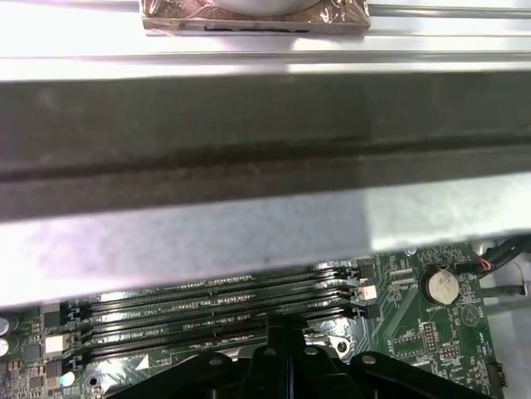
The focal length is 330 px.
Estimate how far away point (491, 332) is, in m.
0.212
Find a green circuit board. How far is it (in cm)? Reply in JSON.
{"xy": [111, 340], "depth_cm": 15.8}
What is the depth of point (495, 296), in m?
0.219
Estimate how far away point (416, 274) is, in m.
0.194
